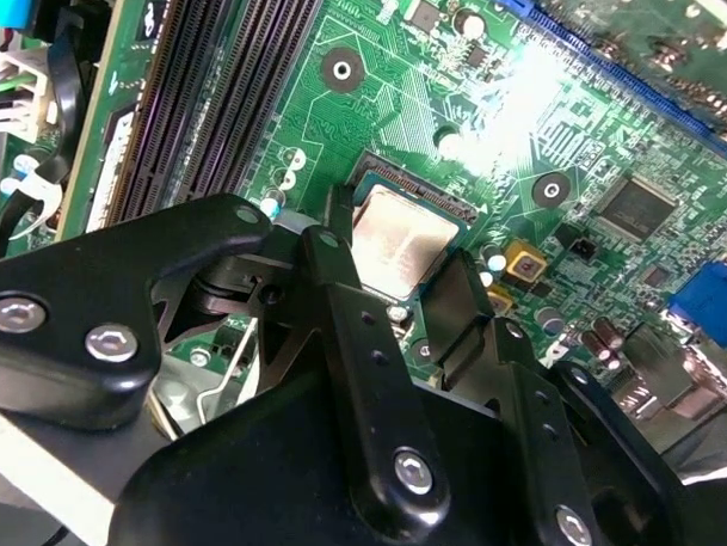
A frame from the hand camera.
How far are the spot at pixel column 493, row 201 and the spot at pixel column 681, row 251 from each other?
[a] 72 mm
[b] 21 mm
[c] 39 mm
[a] 72 mm

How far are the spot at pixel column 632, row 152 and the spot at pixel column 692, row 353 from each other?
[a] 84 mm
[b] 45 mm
[a] 84 mm

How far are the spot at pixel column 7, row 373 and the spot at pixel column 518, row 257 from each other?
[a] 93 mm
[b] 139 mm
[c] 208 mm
[b] 139 mm

